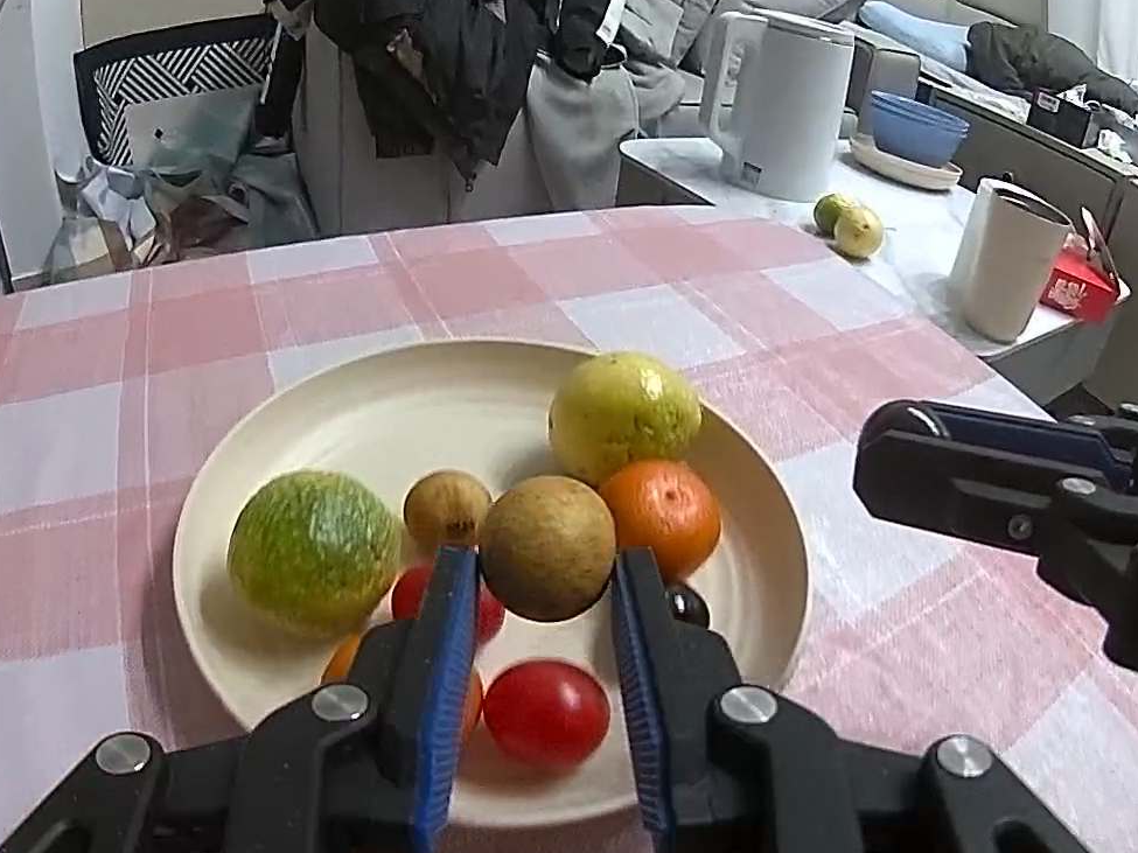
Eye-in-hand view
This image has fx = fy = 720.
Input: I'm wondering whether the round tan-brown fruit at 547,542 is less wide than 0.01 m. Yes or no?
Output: No
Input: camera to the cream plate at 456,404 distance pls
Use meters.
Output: 0.342 m
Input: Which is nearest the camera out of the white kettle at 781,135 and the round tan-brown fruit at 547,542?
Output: The round tan-brown fruit
